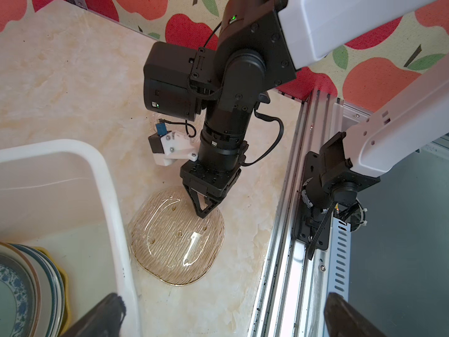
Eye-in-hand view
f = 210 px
With respect to the gripper, is the green light @ 233,17 located on the left or on the right?
=> Looks like right.
How far do I need to slide sideways to line up with the white bracket @ 173,149, in centimeters?
=> Just about 6.9 centimetres left.
Which way should you move, and how far in each direction, so you point directly at the blue connector @ 162,128, in centimeters?
=> You'd go 8.2 centimetres left and 2.0 centimetres up.
For this image, determine the depth of the blue connector @ 162,128. In centimeters, please.
=> 29.5 centimetres from the camera.
Along the direction of approach, how far does the white bracket @ 173,149 lie ahead of the tips, in centimeters?
=> About 23.6 centimetres along the axis.
Would the green light @ 233,17 remain out ahead of the end effector after it moves 30 centimetres forward?
=> nope
